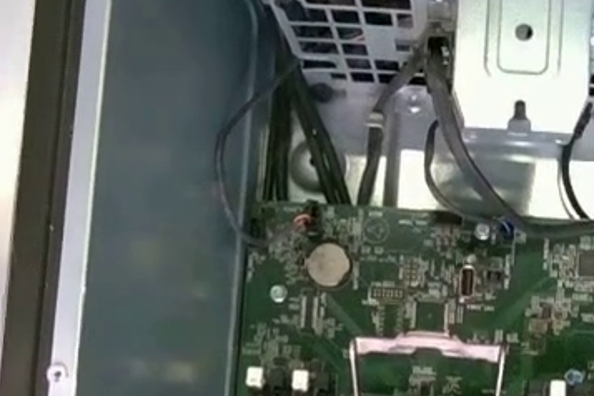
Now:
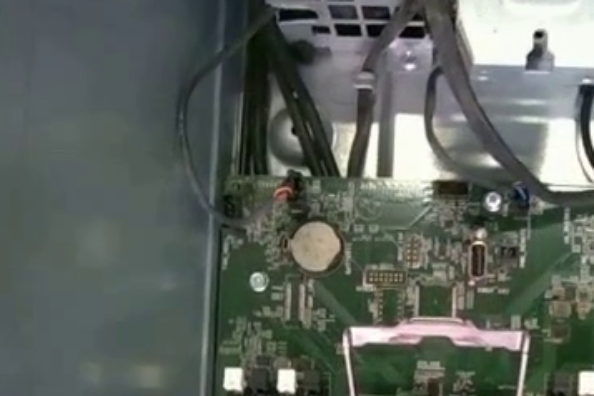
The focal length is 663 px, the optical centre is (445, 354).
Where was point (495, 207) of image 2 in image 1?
[484, 235]
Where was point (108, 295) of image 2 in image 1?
[161, 306]
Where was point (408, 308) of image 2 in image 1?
[406, 320]
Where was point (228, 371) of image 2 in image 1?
[251, 370]
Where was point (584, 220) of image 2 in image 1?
[561, 249]
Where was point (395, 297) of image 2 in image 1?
[395, 310]
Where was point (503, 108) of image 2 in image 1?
[496, 148]
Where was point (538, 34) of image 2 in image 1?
[518, 103]
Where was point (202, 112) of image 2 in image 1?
[235, 147]
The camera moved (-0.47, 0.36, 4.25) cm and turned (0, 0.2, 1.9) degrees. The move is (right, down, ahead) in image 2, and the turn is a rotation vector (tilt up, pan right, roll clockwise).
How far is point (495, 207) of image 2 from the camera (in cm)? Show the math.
In image 1: (484, 235)
Lens distortion: small
Corrected for the turn = (484, 235) rotated by (0, -0.2, -1.9) degrees = (478, 234)
Disparity in y = 234 - 207 = 27 px
Pixels from centre = 234 - 354 = -120 px
Depth = (focal length × move down - pixels from centre × move ahead) / disparity = (663 × 0.36 - (-120) × 4.25) / 27 = (238.68 - (-510)) / 27 = 748.68 / 27 = 27.7 cm
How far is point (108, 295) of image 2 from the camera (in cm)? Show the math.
In image 1: (161, 306)
Lens distortion: small
Corrected for the turn = (161, 306) rotated by (0, -0.2, -1.9) degrees = (157, 315)
Disparity in x = 157 - 108 = 49 px
Pixels from centre = 157 - 445 = -288 px
Depth = (focal length × move right - pixels from centre × move ahead) / disparity = (663 × (-0.47) - (-288) × 4.25) / 49 = (-311.61 - (-1224)) / 49 = 912.39 / 49 = 18.6 cm
